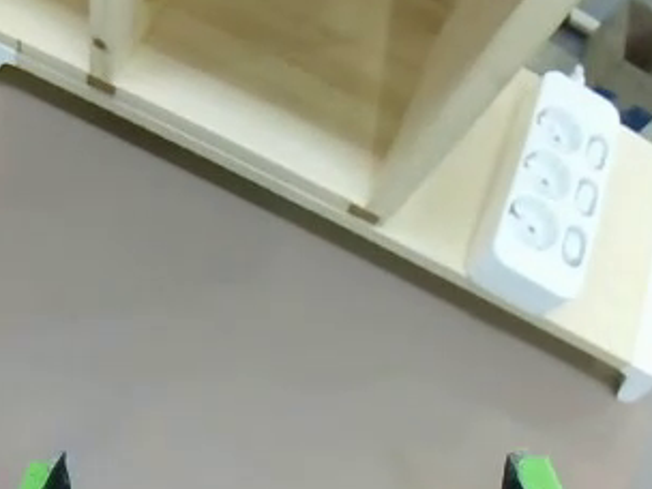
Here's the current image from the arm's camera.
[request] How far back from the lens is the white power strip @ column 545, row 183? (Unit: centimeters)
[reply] 51.4 cm
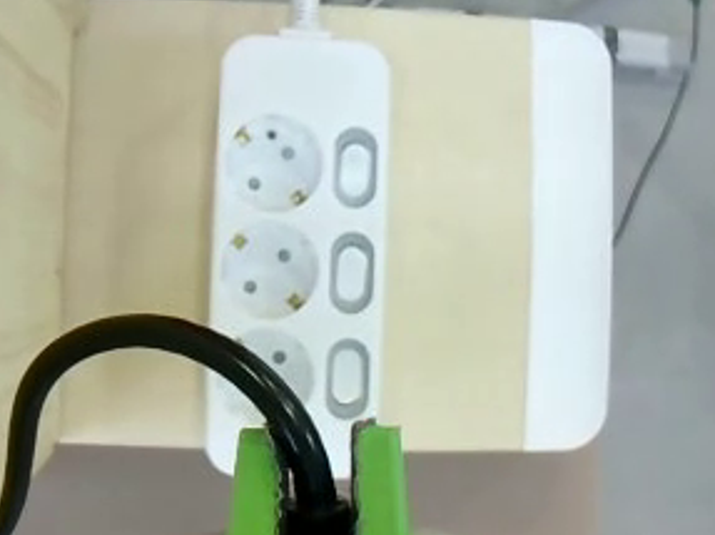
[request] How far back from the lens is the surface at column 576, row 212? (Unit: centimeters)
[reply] 40.8 cm
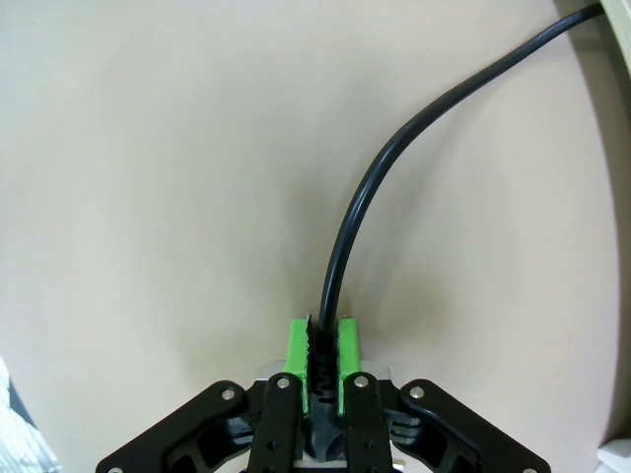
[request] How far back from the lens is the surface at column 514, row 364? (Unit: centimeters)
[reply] 16.4 cm
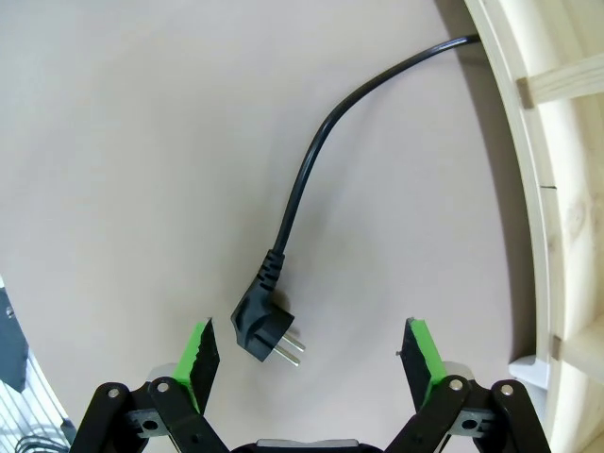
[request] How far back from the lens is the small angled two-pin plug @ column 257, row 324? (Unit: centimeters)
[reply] 20.1 cm
